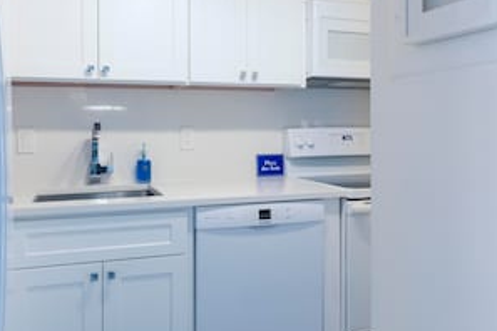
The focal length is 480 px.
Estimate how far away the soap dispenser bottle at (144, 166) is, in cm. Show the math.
Edge pixels: (143, 143), (143, 184)
Actual span: about 21.1 cm
Span in pixels = 184 - 143 = 41 px
Depth = focal length * actual span / span in pixels = 480 * 21.1 / 41 = 247.0 cm
